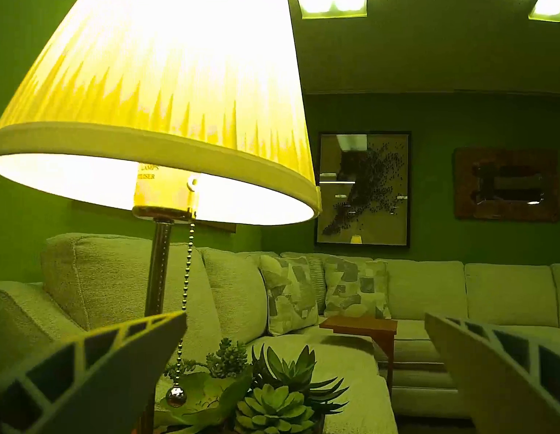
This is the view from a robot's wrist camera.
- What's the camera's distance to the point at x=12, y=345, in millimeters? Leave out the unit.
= 684
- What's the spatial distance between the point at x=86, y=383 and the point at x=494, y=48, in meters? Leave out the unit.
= 2.98
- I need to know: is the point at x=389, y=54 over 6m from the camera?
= No.
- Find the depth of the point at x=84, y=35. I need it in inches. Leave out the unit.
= 7
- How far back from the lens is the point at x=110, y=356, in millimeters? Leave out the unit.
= 72
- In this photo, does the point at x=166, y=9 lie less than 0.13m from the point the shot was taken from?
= No.
